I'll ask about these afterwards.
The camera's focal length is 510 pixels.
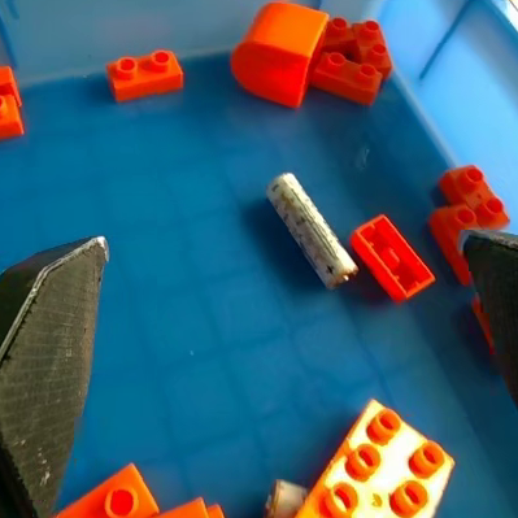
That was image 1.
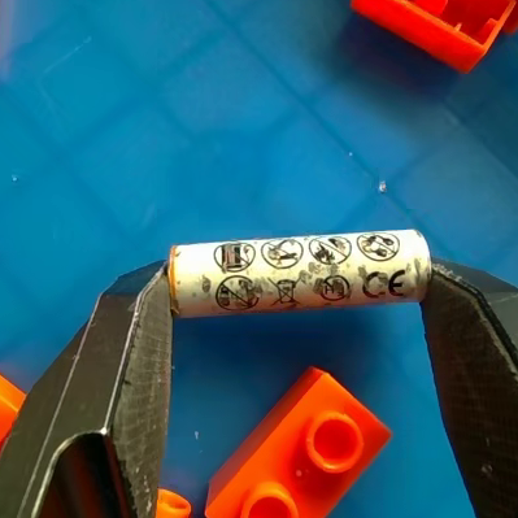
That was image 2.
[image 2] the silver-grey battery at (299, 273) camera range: 4 inches.
